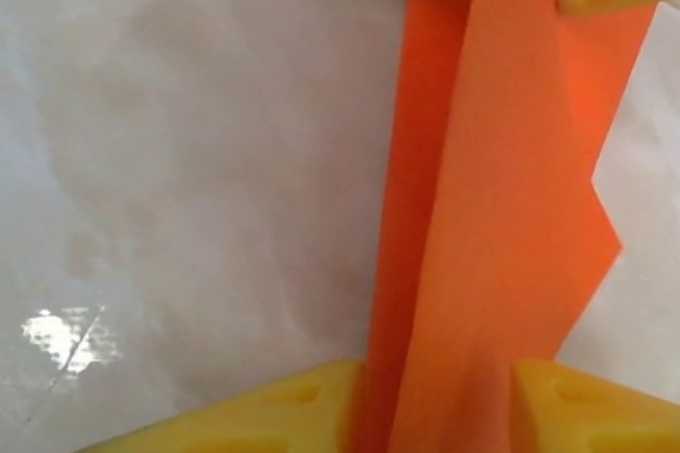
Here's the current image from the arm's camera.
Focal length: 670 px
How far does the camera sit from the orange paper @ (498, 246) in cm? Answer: Somewhere near 10.5 centimeters.
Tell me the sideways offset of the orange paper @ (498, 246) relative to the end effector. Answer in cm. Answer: 0.9 centimeters to the right, approximately.
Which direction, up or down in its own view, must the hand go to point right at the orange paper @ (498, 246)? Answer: Move up in the image.
